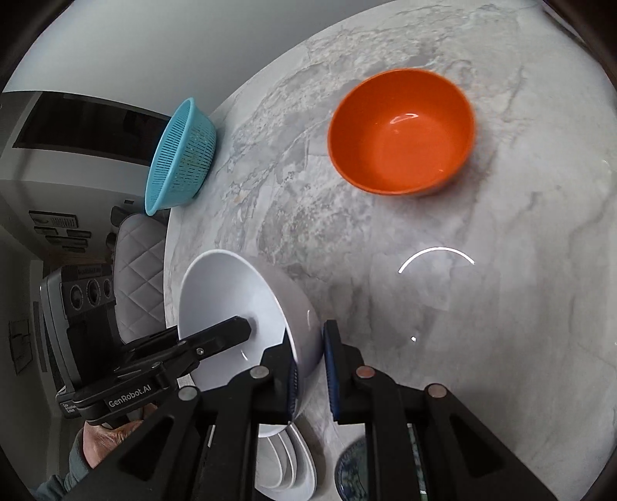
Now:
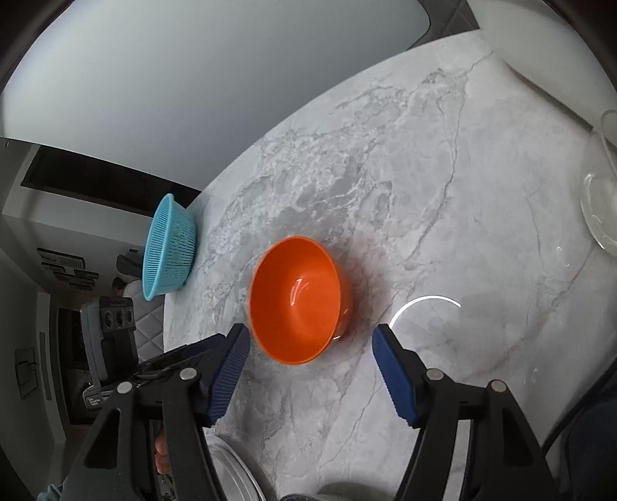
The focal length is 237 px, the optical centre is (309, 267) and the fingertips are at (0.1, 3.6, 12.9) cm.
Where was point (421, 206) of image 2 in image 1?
[503, 79]
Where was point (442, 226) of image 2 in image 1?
[525, 95]
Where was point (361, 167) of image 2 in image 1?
[436, 50]
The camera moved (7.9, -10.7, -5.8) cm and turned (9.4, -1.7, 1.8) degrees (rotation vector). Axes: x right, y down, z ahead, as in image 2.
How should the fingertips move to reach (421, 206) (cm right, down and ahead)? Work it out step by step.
Match in image 1: (503, 79)
Lens distortion: too large to triangulate
Estimated depth ≈ 18.5 cm
Right of the camera ≈ 9.8 cm
Down from the camera ≈ -5.3 cm
From the fingertips = (right, down, depth) - fingertips = (9.8, -5.3, 18.5) - (0.1, 3.6, 12.9) = (9.7, -8.9, 5.6) cm
Would the fingertips close on that exact spot? no
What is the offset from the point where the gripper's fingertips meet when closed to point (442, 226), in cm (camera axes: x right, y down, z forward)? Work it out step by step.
Match in image 1: (525, 95)
Lens distortion: too large to triangulate
Estimated depth ≈ 17.1 cm
Right of the camera ≈ 11.0 cm
Down from the camera ≈ -3.4 cm
From the fingertips = (right, down, depth) - fingertips = (11.0, -3.4, 17.1) - (0.1, 3.6, 12.9) = (10.9, -7.0, 4.2) cm
Would the fingertips close on that exact spot? no
